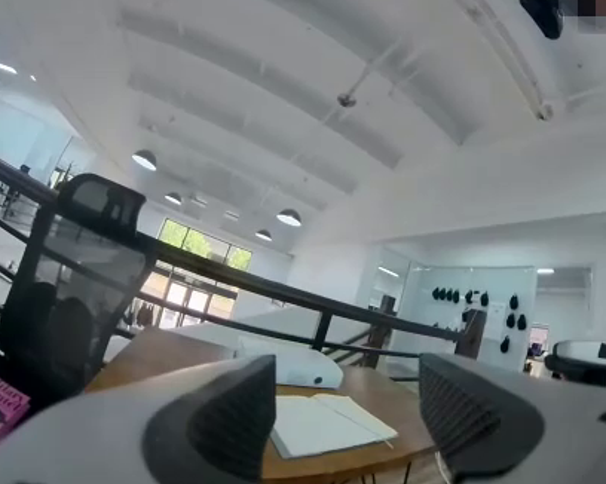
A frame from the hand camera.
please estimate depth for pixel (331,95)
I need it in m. 3.01 meters or so.
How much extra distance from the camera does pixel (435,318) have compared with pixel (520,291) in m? Around 1.31 meters deeper.
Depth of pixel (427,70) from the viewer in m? It's 1.95 meters away.
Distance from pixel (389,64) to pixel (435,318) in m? Somewhere around 4.38 meters.
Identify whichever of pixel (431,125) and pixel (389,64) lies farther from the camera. Pixel (431,125), it's more distant.
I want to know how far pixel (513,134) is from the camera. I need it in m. 1.75 meters or so.
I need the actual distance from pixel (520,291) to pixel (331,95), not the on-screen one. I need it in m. ~4.33 meters
